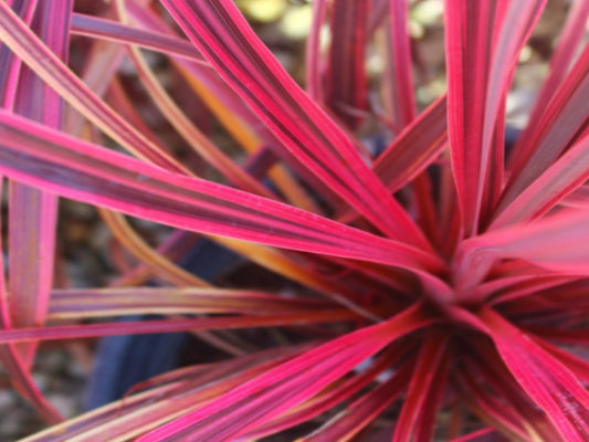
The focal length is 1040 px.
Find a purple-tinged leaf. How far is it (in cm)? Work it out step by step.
Pixel: (170, 303)
Endpoints: (51, 303), (329, 303)
Size in pixels = 329 - 51 = 278 px
Actual size: about 20.0 cm
Distance = focal length * actual size / size in pixels = 1040 * 20.0 / 278 = 74.8 cm
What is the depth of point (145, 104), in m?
1.01
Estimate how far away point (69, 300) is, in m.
0.75
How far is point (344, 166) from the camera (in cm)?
66.7
